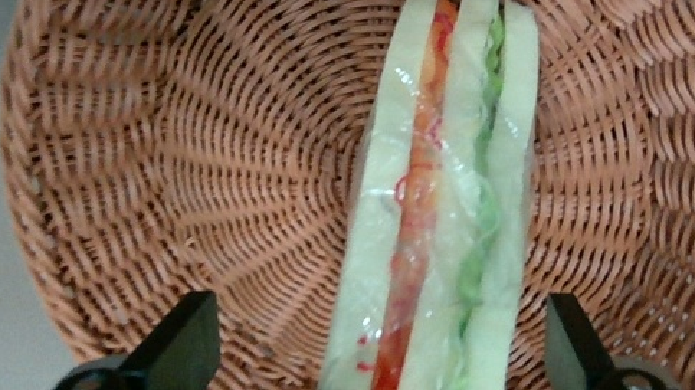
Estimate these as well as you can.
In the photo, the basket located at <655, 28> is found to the right of the gripper.
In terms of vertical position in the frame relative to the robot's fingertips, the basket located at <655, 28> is further up.
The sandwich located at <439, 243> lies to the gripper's right.
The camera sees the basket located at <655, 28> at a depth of 0.191 m.
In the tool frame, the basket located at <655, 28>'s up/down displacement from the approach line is 0.079 m up.
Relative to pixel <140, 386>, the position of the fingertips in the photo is higher.
